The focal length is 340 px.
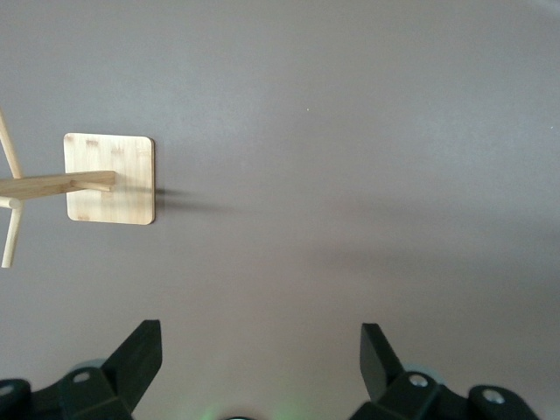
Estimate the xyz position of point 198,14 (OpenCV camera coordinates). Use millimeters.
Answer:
(-144, -339, 571)

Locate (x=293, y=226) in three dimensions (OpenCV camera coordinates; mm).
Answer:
(20, 23, 631)

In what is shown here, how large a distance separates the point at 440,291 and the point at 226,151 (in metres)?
0.484

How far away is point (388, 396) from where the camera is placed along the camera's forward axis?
10.2 centimetres

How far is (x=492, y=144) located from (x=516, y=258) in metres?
0.222

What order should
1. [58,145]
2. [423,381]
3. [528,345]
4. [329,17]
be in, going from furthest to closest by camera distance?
[528,345]
[58,145]
[329,17]
[423,381]

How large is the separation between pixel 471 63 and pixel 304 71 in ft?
0.944

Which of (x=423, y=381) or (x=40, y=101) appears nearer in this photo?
(x=423, y=381)

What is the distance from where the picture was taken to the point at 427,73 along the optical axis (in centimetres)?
58.2

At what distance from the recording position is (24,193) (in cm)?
39.2

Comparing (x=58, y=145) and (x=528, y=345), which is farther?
(x=528, y=345)

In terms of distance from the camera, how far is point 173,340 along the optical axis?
0.675 metres

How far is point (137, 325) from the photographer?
0.671 meters

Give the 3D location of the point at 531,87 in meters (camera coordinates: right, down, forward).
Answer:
(0.432, -0.220, 0.584)

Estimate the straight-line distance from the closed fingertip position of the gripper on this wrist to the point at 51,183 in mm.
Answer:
415

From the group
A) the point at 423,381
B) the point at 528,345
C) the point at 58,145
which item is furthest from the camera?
the point at 528,345

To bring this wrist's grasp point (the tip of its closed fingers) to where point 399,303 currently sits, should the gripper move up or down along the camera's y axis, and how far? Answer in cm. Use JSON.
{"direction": "down", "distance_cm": 11.1}

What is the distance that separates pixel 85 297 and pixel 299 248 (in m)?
0.433

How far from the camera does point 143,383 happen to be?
13.3 cm

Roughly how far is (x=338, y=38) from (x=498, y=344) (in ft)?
2.154

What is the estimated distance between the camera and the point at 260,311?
0.662 m

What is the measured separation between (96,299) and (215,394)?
0.307m

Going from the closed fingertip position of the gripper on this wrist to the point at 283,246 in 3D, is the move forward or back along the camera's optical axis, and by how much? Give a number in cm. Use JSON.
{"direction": "forward", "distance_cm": 47.4}

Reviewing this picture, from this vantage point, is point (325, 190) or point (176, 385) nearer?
point (325, 190)

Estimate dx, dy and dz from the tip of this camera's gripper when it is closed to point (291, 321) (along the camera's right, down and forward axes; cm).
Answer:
(2.8, 14.9, 50.0)

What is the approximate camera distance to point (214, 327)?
66.9 centimetres

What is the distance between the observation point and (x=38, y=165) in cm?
61.9
